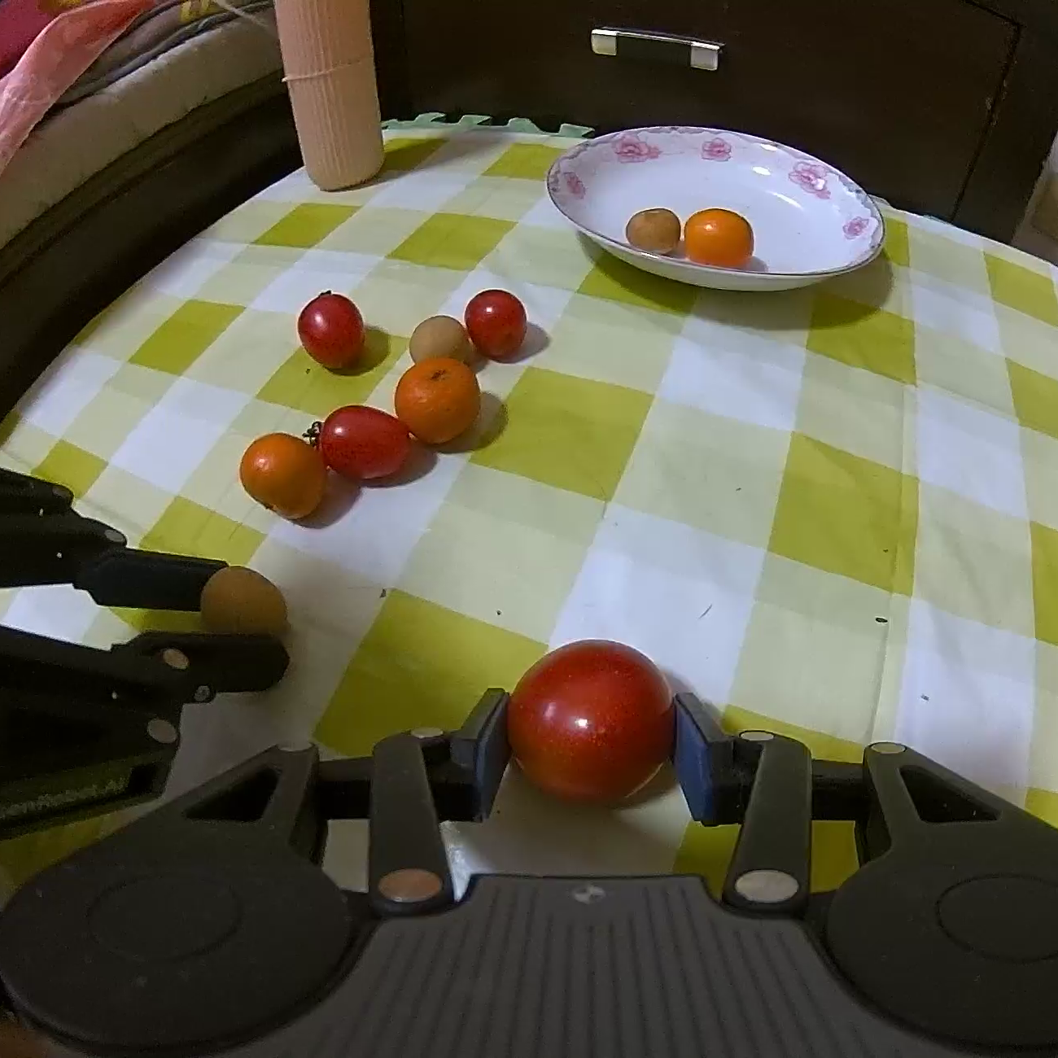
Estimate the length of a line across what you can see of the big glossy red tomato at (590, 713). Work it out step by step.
Real size ≈ 3.7 cm
Edges: (590, 640), (590, 804)
Size in the image = 804 − 640 = 164 px
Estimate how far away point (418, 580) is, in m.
0.195
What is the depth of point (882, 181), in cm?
32.1
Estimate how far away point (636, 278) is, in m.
0.278
